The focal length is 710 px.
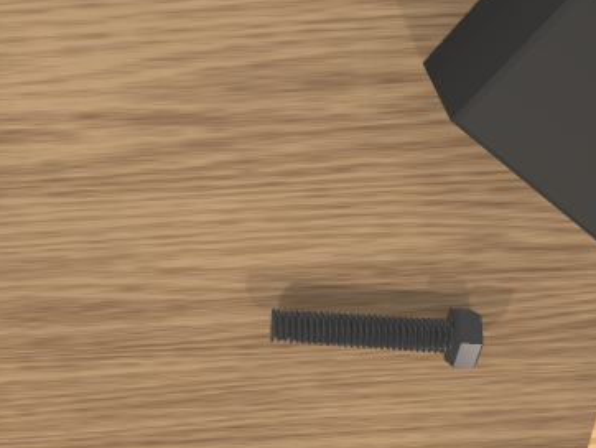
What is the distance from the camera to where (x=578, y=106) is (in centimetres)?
16.2

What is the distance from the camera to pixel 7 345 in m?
0.247

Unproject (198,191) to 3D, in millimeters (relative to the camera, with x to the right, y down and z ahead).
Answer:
(-30, -10, 217)

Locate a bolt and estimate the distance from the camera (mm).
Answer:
(386,331), 232 mm

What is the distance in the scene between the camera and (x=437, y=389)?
265mm

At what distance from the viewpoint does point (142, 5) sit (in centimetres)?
18.8

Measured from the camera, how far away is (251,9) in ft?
0.620

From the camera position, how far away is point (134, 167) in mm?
212

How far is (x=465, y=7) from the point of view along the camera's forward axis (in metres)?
0.190

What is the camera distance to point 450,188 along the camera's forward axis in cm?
21.9

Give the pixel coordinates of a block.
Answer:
[580, 102]

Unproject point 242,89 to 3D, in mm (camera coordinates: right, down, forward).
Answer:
(-15, -37, 200)
